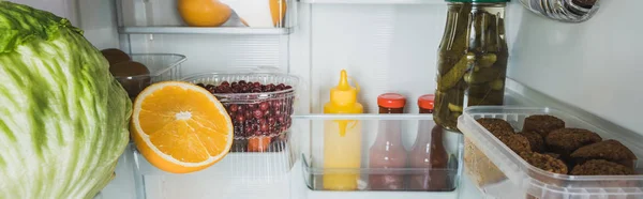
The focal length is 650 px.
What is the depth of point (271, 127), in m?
0.91
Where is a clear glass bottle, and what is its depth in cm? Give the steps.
Position in the image: (429, 153)
Opposite edges: (425, 95), (431, 190)
Span in pixels = sqrt((431 - 425)^2 + (190 - 95)^2) = 95 px
True span: about 14.9 cm
Distance = focal length * true span / span in pixels = 650 * 14.9 / 95 = 101.9 cm
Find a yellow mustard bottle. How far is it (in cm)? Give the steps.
Position in the image: (342, 137)
Opposite edges: (340, 189), (344, 70)
Span in pixels = sqrt((344 - 340)^2 + (189 - 70)^2) = 119 px
True span: about 18.4 cm
Distance = focal length * true span / span in pixels = 650 * 18.4 / 119 = 100.5 cm
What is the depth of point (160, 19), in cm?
99.8
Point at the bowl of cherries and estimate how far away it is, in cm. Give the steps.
Position in the image: (254, 107)
Opposite edges: (199, 74), (286, 133)
Span in pixels = sqrt((286 - 199)^2 + (133 - 74)^2) = 105 px
True span: about 14.7 cm
Distance = focal length * true span / span in pixels = 650 * 14.7 / 105 = 91.0 cm
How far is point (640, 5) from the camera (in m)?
0.70
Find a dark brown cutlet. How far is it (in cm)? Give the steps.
Position in the image: (600, 168)
Opposite edges: (573, 168), (633, 171)
Span in pixels = sqrt((633 - 573)^2 + (171 - 168)^2) = 60 px
True span: about 6.0 cm
Distance = focal length * true span / span in pixels = 650 * 6.0 / 60 = 65.0 cm
